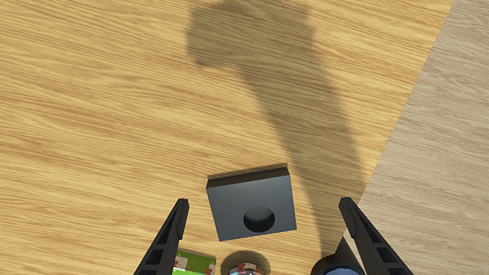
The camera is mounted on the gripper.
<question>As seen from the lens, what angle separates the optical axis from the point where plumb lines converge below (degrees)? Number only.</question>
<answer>18</answer>
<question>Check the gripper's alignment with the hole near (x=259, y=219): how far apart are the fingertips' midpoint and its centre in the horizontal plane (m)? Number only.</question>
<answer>0.15</answer>
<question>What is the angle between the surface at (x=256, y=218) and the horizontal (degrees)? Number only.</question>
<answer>0</answer>
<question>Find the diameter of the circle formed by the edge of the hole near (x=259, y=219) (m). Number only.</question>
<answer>0.05</answer>
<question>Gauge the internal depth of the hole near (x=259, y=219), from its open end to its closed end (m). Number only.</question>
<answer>0.02</answer>
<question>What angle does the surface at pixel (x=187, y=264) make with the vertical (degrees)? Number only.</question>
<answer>0</answer>
